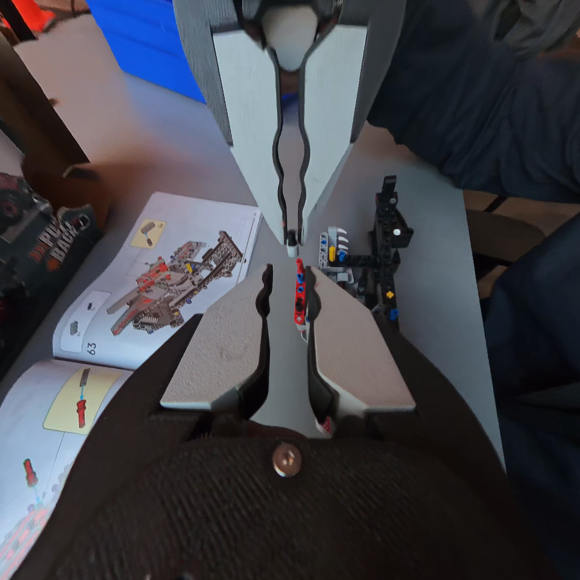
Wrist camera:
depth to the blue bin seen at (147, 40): 335 mm.
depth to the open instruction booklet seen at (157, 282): 222 mm.
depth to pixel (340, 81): 109 mm.
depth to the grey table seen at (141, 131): 333 mm.
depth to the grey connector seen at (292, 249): 155 mm.
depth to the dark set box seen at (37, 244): 186 mm.
